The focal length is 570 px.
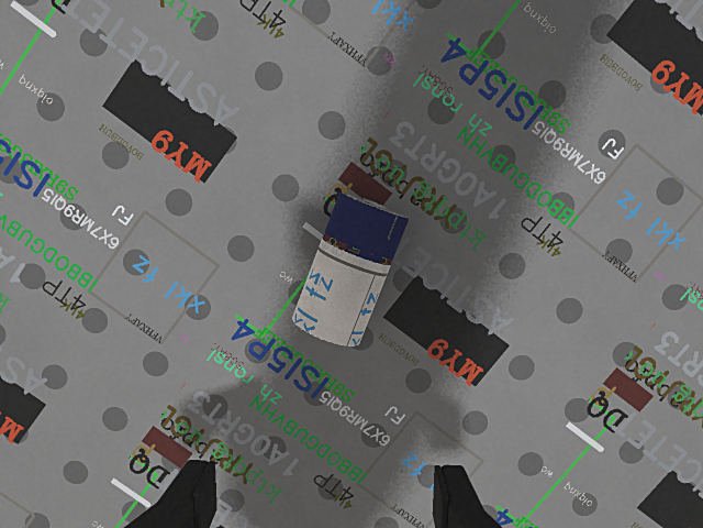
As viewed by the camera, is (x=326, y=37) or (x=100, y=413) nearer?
(x=326, y=37)

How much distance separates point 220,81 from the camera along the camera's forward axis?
259mm

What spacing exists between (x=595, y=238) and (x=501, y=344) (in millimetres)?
67

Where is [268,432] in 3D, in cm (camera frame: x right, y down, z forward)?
(-4.2, 8.5, 28.4)

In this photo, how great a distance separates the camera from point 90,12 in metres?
0.255

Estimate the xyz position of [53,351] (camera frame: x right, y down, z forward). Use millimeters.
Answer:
(-147, 43, 278)

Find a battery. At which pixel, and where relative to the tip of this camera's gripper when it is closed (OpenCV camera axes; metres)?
(348, 270), offset (0.007, -0.065, 0.067)

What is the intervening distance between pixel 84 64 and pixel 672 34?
0.267 meters

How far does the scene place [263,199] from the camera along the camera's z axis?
0.267 m

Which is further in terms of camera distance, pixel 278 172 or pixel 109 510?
pixel 109 510

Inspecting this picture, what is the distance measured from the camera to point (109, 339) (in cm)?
27.7

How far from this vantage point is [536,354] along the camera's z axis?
0.909ft

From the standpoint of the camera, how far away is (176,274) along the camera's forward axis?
0.272 m

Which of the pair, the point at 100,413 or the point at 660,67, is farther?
the point at 100,413

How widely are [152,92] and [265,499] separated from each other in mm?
206

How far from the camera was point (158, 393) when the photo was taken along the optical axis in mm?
281

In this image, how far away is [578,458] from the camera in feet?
0.935

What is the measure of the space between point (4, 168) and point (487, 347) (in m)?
0.244
